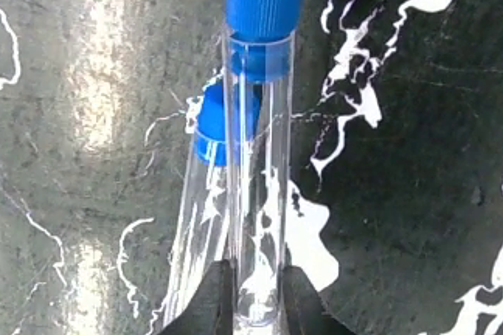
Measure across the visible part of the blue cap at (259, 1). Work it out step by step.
Actual size ≈ 1.2 cm
Opposite edges: (227, 0), (300, 3)
Apparent size = √((300 − 227)² + (3 − 0)²) = 73 px
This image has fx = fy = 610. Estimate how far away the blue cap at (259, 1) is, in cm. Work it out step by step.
Distance = focal length × actual size ÷ apparent size = 610 × 1.2 ÷ 73 = 10.0 cm
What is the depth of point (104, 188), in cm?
16.8
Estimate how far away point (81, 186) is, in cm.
17.0
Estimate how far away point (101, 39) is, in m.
0.145
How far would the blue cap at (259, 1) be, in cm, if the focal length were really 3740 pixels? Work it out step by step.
Distance = focal length × actual size ÷ apparent size = 3740 × 1.2 ÷ 73 = 61.5 cm
